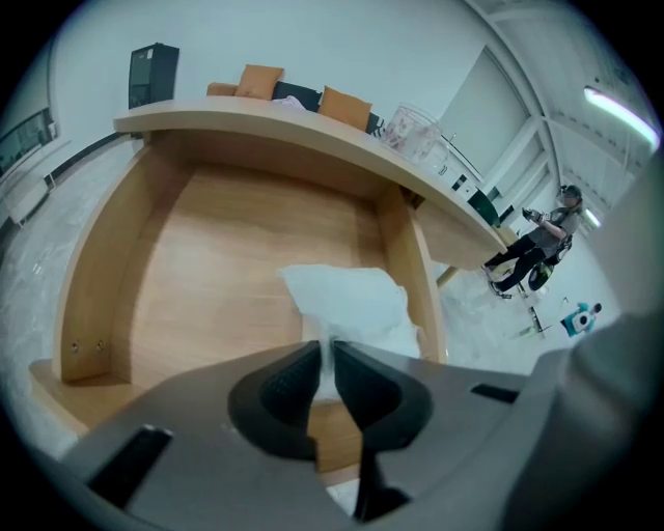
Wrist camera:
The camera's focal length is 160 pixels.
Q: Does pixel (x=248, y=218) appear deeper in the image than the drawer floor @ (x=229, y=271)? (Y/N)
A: Y
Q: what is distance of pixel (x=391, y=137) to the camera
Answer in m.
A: 0.209 m, roughly.
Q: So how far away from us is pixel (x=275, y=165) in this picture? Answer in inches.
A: I'd estimate 7.8 in.
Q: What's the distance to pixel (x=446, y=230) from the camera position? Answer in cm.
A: That's 24.0 cm.
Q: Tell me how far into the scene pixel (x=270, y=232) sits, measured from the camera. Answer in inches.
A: Depth: 6.7 in.
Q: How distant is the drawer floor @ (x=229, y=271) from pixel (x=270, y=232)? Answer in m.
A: Straight line: 0.062 m.
